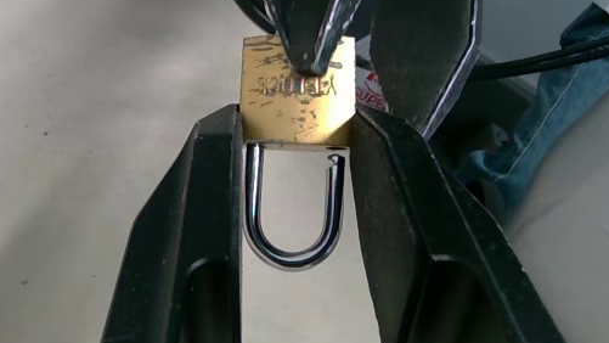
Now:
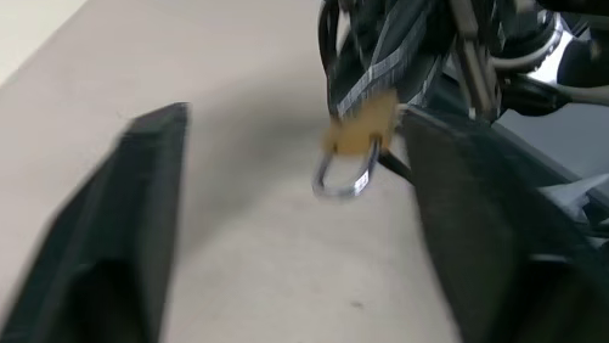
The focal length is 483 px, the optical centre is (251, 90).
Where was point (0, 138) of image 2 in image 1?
out of view
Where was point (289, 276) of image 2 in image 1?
[124, 183]
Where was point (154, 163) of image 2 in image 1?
on the gripper
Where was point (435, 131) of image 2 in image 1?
on the gripper
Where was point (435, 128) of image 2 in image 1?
on the gripper
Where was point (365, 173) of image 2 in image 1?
moved
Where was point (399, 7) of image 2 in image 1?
moved
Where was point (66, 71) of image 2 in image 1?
out of view
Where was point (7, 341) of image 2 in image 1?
on the gripper
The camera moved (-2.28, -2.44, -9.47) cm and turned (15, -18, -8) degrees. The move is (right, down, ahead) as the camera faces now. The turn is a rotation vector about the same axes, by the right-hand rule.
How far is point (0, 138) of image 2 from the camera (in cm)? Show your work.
Same point in image 1: out of view, so can't triangulate
Depth: about 28.1 cm
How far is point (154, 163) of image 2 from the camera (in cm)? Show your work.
Same point in image 1: it moves with the camera, so can't triangulate
Depth: about 7.3 cm
